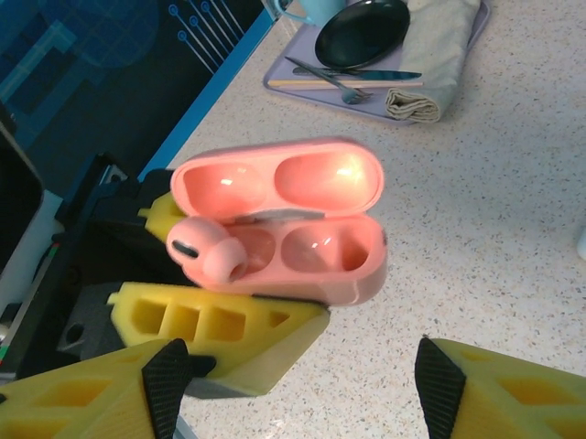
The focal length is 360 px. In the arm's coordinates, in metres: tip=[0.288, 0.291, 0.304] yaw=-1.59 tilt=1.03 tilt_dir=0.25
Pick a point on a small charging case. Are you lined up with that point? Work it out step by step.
Small charging case: pixel (316, 265)
Going straight down, the gripper lands at: (432, 404)
Gap right in the image ≈ 0.007 m, ignoring height (the point only appears left of the landing spot because of the viewpoint)
Gap up in the image ≈ 0.023 m
Image right, in the arm's axes = (cos(yaw), sin(yaw)) = (cos(-1.59), sin(-1.59)) = (-0.019, -1.000)
Image up, in the arm's axes = (-sin(yaw), cos(yaw)) = (1.000, -0.019)
Move = gap right × image right + gap up × image up = 0.007 × (-0.019, -1.000) + 0.023 × (1.000, -0.019) = (0.023, -0.007) m
Goal = tip + move = (0.288, 0.291) + (0.023, -0.007) = (0.311, 0.284) m
Distance to move = √(0.023² + (-0.007)²) = 0.024 m
Lined up (within 0.02 m)? 0.024 ≥ 0.02, so no
